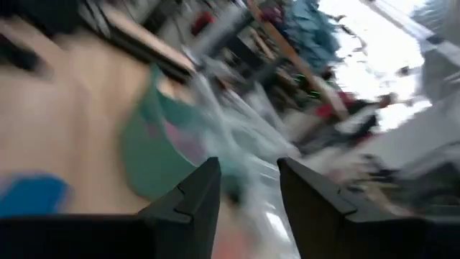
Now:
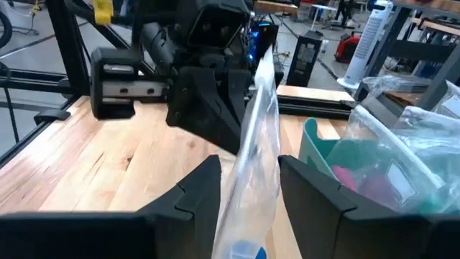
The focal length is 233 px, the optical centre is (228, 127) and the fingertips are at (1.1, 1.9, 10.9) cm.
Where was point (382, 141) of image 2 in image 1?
[210, 111]
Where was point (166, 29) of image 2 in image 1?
out of view
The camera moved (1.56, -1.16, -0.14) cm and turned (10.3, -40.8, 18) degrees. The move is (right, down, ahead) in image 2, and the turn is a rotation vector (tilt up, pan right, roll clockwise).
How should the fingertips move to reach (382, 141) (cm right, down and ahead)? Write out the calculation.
Same point in image 1: (210, 111)
Lens distortion: small, but there's too little parallax to triangulate reliably
Depth ≈ 27.9 cm
Right of the camera ≈ 18.7 cm
Down from the camera ≈ 1.7 cm
From the fingertips = (right, down, depth) − fingertips = (18.7, 1.7, 27.9) − (1.1, 1.9, 10.9) = (17.6, -0.2, 17.0) cm
Is that point where the fingertips would close? no
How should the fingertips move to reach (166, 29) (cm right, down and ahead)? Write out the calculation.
Same point in image 1: out of view, so can't triangulate
Depth ≈ 22.3 cm
Right of the camera = (x − centre x) × depth ÷ focal length = (166 − 228) × 22.3 ÷ 233 = -5.9 cm
Down from the camera = (y − centre y) × depth ÷ focal length = (29 − 127) × 22.3 ÷ 233 = -9.4 cm
From the fingertips = (right, down, depth) − fingertips = (-5.9, -9.4, 22.3) − (1.1, 1.9, 10.9) = (-7.0, -11.3, 11.4) cm
Is that point where the fingertips would close? no
